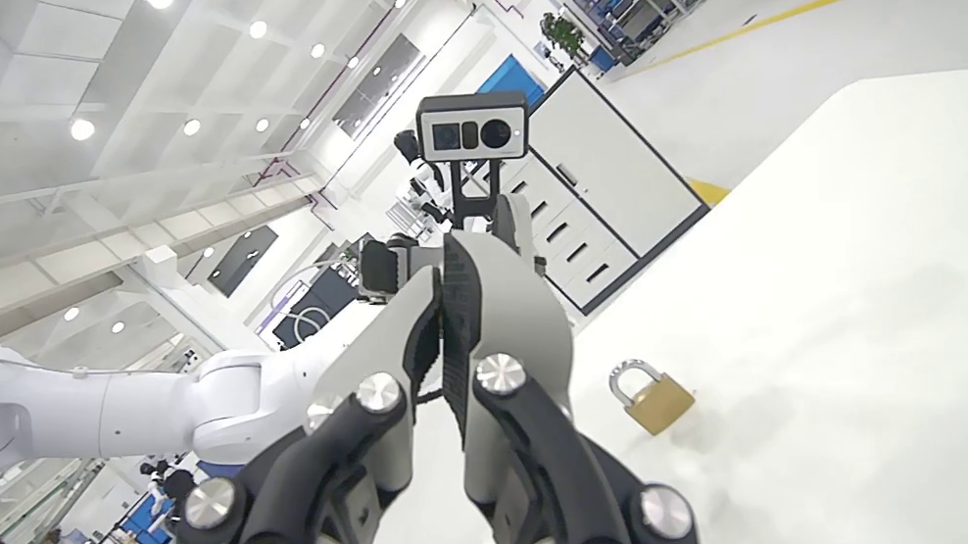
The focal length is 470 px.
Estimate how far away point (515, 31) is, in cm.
606.7
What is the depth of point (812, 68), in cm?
217.9
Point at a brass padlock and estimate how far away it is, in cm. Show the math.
Pixel: (657, 405)
Edges: (628, 413), (665, 373)
Size in the image = √((665 - 628)² + (413 - 373)²) = 54 px
Physical size ≈ 4.2 cm
Distance from the camera = focal length × physical size / size in the image = 470 × 4.2 / 54 = 36.6 cm
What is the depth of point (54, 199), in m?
4.14
